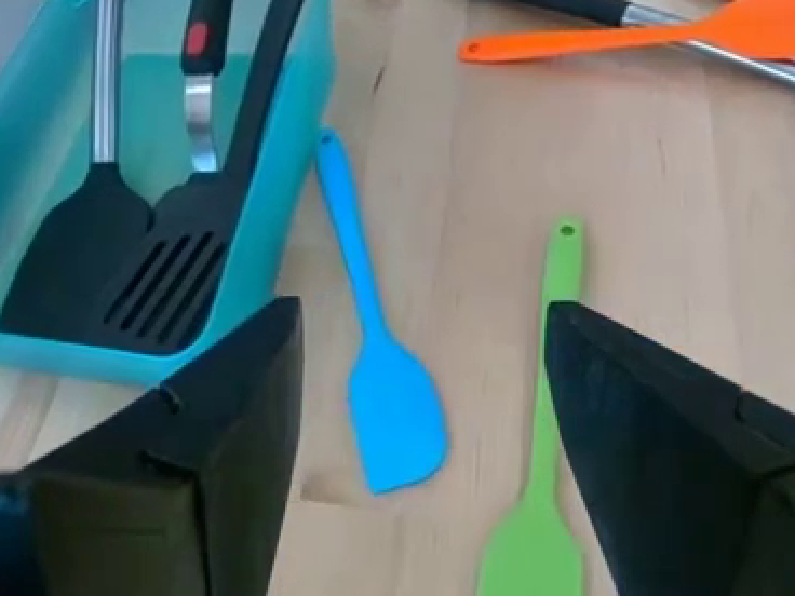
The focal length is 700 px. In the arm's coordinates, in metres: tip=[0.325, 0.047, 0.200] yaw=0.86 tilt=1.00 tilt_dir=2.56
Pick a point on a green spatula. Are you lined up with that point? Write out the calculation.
Green spatula: pixel (534, 569)
Going straight down, the gripper lands at: (496, 564)
Gap right in the picture ≈ 0.015 m
Gap up in the picture ≈ -0.003 m
Picture right, in the arm's axes = (cos(yaw), sin(yaw)) = (cos(0.86), sin(0.86)) = (0.652, 0.758)
Picture up, in the arm's axes = (-sin(yaw), cos(yaw)) = (-0.758, 0.652)
Move = gap right * picture right + gap up * picture up = 0.015 * (0.652, 0.758) + (-0.003) * (-0.758, 0.652) = (0.012, 0.009) m
Target = tip + move = (0.325, 0.047) + (0.012, 0.009) = (0.337, 0.056) m
Length of the move = sqrt(0.012^2 + 0.009^2) = 0.015 m
Lined up (within 0.02 m)? 0.015 < 0.02, so yes
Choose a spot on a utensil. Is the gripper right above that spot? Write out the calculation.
Utensil: pixel (396, 407)
Going straight down, the gripper lands at: (496, 564)
Gap right in the picture ≈ -0.038 m
Gap up in the picture ≈ 0.066 m
Picture right, in the arm's axes = (cos(yaw), sin(yaw)) = (cos(0.86), sin(0.86)) = (0.652, 0.758)
Picture up, in the arm's axes = (-sin(yaw), cos(yaw)) = (-0.758, 0.652)
Move = gap right * picture right + gap up * picture up = -0.038 * (0.652, 0.758) + 0.066 * (-0.758, 0.652) = (-0.075, 0.014) m
Target = tip + move = (0.325, 0.047) + (-0.075, 0.014) = (0.250, 0.061) m
Length of the move = sqrt((-0.075)^2 + 0.014^2) = 0.076 m
Lined up (within 0.02 m)? 0.076 >= 0.02, so no
